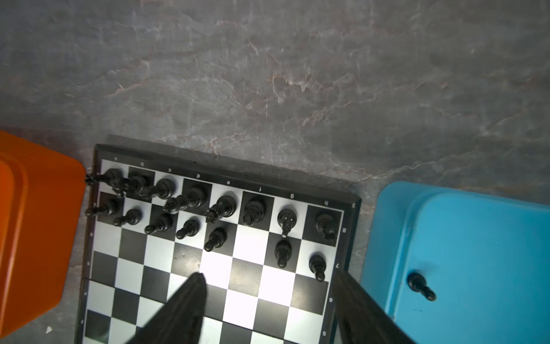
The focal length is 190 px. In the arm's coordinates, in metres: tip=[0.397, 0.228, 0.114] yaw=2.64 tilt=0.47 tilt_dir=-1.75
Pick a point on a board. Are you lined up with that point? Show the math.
Board: pixel (268, 304)
Spot straight below the gripper: (280, 228)
Error right in the image ≈ -0.012 m
Error up in the image ≈ -0.073 m
Image right, in the arm's axes = (cos(yaw), sin(yaw)) = (cos(2.64), sin(2.64)) = (-0.877, 0.481)
Image up, in the arm's axes = (-sin(yaw), cos(yaw)) = (-0.481, -0.877)
Move = error right × image right + error up × image up = -0.012 × (-0.877, 0.481) + (-0.073) × (-0.481, -0.877) = (0.046, 0.058) m
New position = tip + move = (0.397, 0.228) + (0.046, 0.058) = (0.443, 0.286) m
Length of the move = √(0.046² + 0.058²) = 0.074 m
Lined up (within 0.02 m)? 0.074 ≥ 0.02, so no
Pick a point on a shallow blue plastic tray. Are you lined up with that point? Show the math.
Shallow blue plastic tray: pixel (474, 240)
Spot straight below the gripper: (280, 228)
Error right in the image ≈ 0.173 m
Error up in the image ≈ -0.010 m
Image right, in the arm's axes = (cos(yaw), sin(yaw)) = (cos(2.64), sin(2.64)) = (-0.877, 0.481)
Image up, in the arm's axes = (-sin(yaw), cos(yaw)) = (-0.481, -0.877)
Move = error right × image right + error up × image up = 0.173 × (-0.877, 0.481) + (-0.010) × (-0.481, -0.877) = (-0.147, 0.092) m
New position = tip + move = (0.397, 0.228) + (-0.147, 0.092) = (0.250, 0.320) m
Length of the move = √((-0.147)² + 0.092²) = 0.173 m
Lined up (within 0.02 m)? 0.173 ≥ 0.02, so no
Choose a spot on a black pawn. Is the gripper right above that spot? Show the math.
Black pawn: pixel (218, 235)
Spot straight below the gripper: (280, 228)
Error right in the image ≈ -0.059 m
Error up in the image ≈ -0.009 m
Image right, in the arm's axes = (cos(yaw), sin(yaw)) = (cos(2.64), sin(2.64)) = (-0.877, 0.481)
Image up, in the arm's axes = (-sin(yaw), cos(yaw)) = (-0.481, -0.877)
Move = error right × image right + error up × image up = -0.059 × (-0.877, 0.481) + (-0.009) × (-0.481, -0.877) = (0.056, -0.020) m
New position = tip + move = (0.397, 0.228) + (0.056, -0.020) = (0.453, 0.208) m
Length of the move = √(0.056² + (-0.020)²) = 0.059 m
Lined up (within 0.02 m)? 0.059 ≥ 0.02, so no
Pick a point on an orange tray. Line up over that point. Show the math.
Orange tray: pixel (43, 187)
Spot straight below the gripper: (280, 228)
Error right in the image ≈ -0.231 m
Error up in the image ≈ 0.033 m
Image right, in the arm's axes = (cos(yaw), sin(yaw)) = (cos(2.64), sin(2.64)) = (-0.877, 0.481)
Image up, in the arm's axes = (-sin(yaw), cos(yaw)) = (-0.481, -0.877)
Move = error right × image right + error up × image up = -0.231 × (-0.877, 0.481) + 0.033 × (-0.481, -0.877) = (0.187, -0.140) m
New position = tip + move = (0.397, 0.228) + (0.187, -0.140) = (0.584, 0.088) m
Length of the move = √(0.187² + (-0.140)²) = 0.234 m
Lined up already (within 0.02 m)? 0.234 ≥ 0.02, so no
